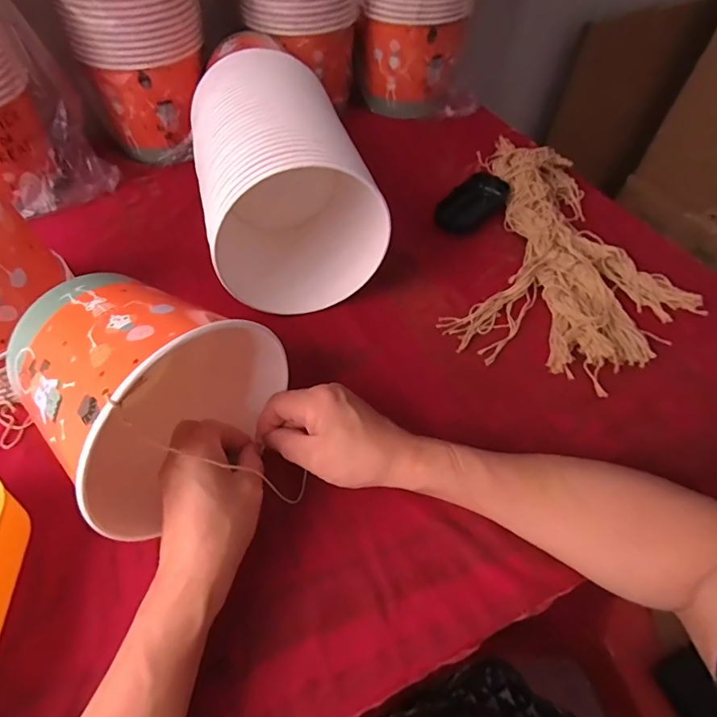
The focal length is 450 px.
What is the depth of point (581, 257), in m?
0.495
